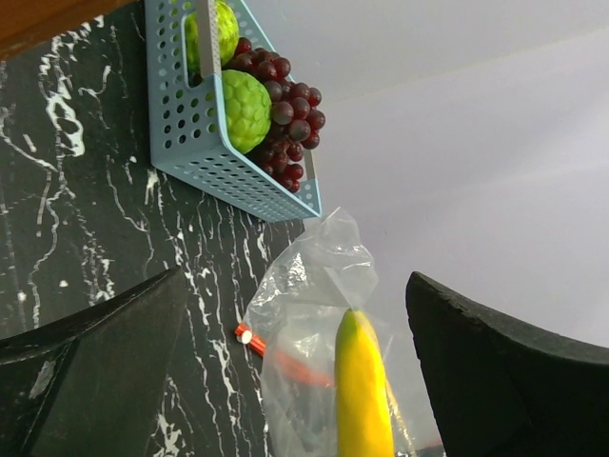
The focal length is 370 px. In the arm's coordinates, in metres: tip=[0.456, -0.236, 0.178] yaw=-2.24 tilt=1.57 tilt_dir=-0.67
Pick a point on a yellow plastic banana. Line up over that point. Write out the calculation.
Yellow plastic banana: pixel (363, 407)
Going straight down, the gripper lands at: (3, 333)
Offset right in the image ~ 0.135 m
Offset up in the image ~ -0.014 m
Image right, in the arm's axes = (cos(yaw), sin(yaw)) = (cos(-2.24), sin(-2.24)) = (-0.620, -0.784)
Image up, in the arm's axes = (-sin(yaw), cos(yaw)) = (0.784, -0.620)
Move = offset right * image right + offset up * image up = 0.135 * (-0.620, -0.784) + (-0.014) * (0.784, -0.620) = (-0.095, -0.097) m
Target = tip + move = (0.456, -0.236) + (-0.095, -0.097) = (0.361, -0.333) m
Length of the move = sqrt((-0.095)**2 + (-0.097)**2) = 0.136 m
Lined up before moving (within 0.02 m)? 0.136 >= 0.02, so no
